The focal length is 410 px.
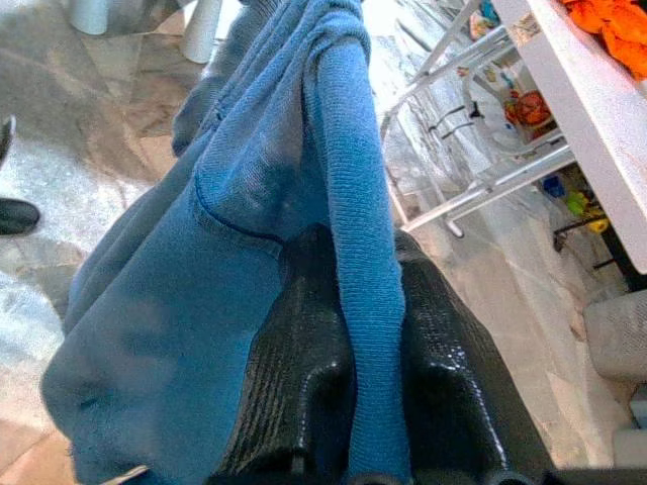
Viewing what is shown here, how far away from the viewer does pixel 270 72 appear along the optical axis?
0.332 feet

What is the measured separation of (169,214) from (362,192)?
0.218ft

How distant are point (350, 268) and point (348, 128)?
2.6 cm

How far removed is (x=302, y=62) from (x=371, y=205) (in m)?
0.037

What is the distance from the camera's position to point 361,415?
0.063 m

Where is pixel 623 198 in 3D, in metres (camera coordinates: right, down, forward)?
(0.398, -0.050, 0.542)

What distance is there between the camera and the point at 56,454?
0.686 m

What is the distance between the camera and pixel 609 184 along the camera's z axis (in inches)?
21.64

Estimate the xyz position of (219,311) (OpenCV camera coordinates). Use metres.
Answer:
(-0.028, 0.020, 0.112)

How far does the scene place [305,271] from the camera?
7.2 centimetres

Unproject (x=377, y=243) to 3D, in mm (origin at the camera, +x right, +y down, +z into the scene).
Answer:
(9, 1, 66)

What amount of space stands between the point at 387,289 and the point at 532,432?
0.027m

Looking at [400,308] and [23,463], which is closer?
[400,308]

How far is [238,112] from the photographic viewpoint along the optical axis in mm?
103

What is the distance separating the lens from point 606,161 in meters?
0.546

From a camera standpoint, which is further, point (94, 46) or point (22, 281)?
point (94, 46)

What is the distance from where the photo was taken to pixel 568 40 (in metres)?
0.591

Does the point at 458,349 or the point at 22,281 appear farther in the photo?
the point at 22,281

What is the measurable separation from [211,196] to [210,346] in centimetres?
4.3

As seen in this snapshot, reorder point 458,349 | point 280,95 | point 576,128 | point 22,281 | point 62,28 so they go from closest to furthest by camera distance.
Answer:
1. point 458,349
2. point 280,95
3. point 576,128
4. point 22,281
5. point 62,28

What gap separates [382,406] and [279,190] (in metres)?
0.055

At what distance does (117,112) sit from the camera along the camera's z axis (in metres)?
0.952

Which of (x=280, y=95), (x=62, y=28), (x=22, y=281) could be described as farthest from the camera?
(x=62, y=28)
